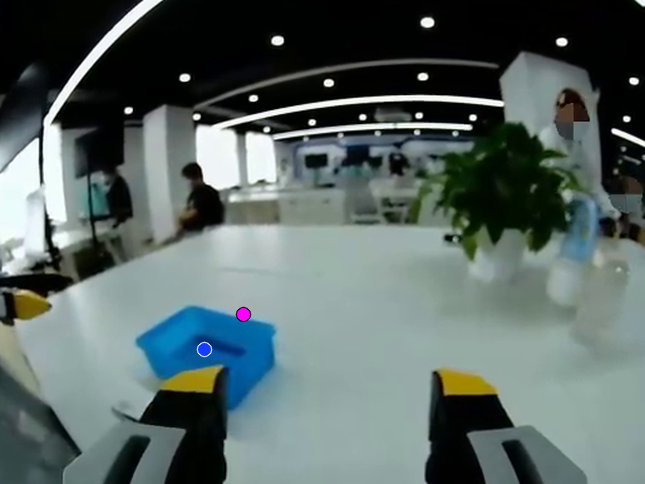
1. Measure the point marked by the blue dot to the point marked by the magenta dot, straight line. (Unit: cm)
12 cm
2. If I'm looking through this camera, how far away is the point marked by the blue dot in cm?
35 cm
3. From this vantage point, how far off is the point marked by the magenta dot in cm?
46 cm
